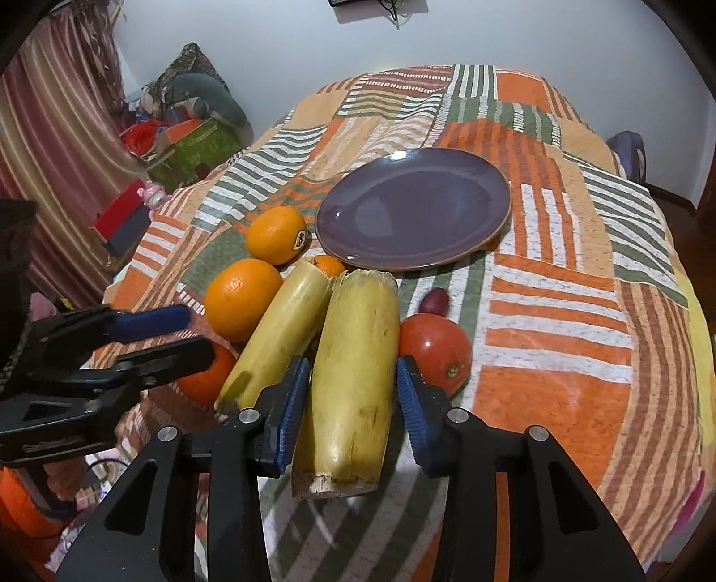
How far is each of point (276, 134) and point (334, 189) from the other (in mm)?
303

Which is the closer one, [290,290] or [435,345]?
[435,345]

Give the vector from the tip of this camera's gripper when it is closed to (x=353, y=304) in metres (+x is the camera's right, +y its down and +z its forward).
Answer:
(0.001, -0.033, -0.002)

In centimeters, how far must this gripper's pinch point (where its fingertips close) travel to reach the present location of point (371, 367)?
2.4

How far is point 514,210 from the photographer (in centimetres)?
21.5

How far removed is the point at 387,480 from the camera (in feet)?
0.367

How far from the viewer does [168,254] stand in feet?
1.139

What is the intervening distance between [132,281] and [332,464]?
43.1 centimetres

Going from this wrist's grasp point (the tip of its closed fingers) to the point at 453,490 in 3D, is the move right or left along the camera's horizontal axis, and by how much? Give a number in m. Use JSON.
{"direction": "right", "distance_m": 0.023}

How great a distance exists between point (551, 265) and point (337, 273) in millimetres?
172

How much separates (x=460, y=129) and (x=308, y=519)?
45.6cm

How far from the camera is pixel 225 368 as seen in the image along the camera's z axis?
0.170 metres

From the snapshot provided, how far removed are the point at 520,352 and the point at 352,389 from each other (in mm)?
110

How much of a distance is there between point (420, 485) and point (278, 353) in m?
0.106

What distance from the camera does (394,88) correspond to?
44.7 centimetres

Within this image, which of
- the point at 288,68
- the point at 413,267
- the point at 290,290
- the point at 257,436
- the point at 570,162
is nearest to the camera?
the point at 257,436

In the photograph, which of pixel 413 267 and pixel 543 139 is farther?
pixel 543 139

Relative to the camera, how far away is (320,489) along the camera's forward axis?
77 mm

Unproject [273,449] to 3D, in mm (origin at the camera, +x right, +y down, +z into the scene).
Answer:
(-21, 43, 67)

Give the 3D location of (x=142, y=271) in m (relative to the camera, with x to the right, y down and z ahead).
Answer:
(-0.319, -0.040, 0.339)

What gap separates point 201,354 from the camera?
4.71 inches

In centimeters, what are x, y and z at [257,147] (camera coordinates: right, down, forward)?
(-17.6, -28.6, 45.5)

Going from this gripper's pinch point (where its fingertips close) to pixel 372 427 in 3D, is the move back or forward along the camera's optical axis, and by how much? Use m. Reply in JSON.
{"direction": "back", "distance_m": 0.035}

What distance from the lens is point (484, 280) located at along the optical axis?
0.184m

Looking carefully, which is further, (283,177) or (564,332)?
(283,177)

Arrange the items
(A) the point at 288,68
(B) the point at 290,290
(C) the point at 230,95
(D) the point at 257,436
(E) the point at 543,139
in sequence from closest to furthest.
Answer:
1. (D) the point at 257,436
2. (B) the point at 290,290
3. (E) the point at 543,139
4. (A) the point at 288,68
5. (C) the point at 230,95

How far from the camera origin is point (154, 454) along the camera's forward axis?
5.3cm
